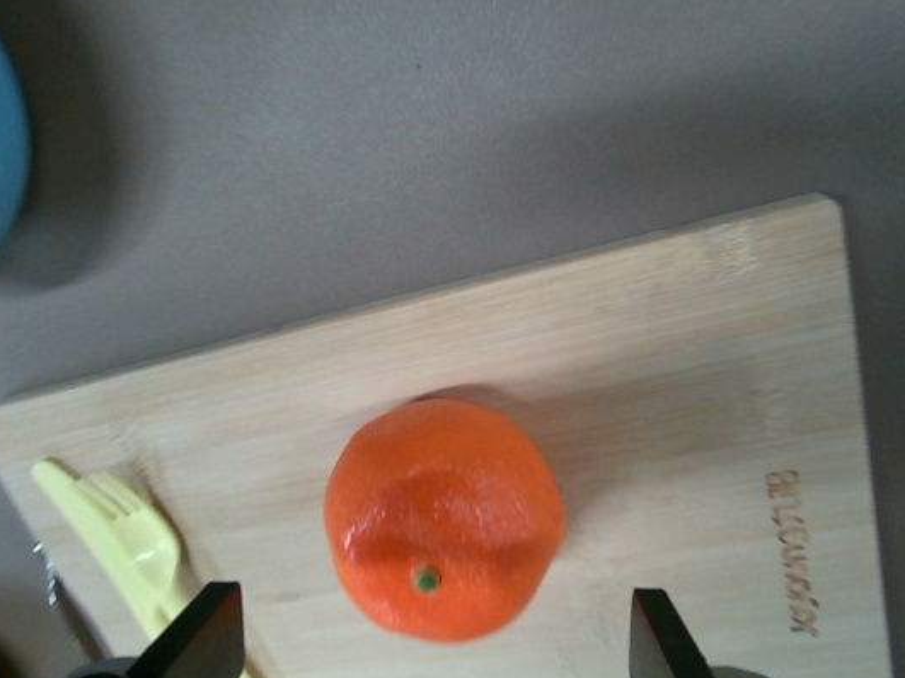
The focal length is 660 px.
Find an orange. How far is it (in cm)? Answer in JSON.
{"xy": [445, 511], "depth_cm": 18.4}
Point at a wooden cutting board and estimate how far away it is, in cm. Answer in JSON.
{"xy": [680, 375], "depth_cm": 21.4}
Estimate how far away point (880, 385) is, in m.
0.215
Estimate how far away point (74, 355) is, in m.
0.263
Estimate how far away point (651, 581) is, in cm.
24.3
